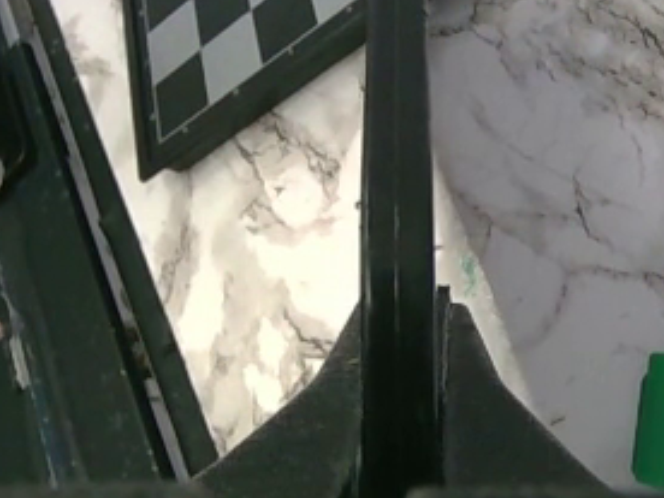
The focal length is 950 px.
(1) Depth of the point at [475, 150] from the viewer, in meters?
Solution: 0.372 m, roughly.
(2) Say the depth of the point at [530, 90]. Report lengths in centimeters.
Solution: Somewhere near 36.1 cm.
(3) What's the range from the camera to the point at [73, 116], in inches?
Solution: About 22.8 in from the camera.
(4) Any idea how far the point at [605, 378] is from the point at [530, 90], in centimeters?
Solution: Straight line: 11.8 cm.
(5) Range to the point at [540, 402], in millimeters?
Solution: Roughly 324 mm from the viewpoint.
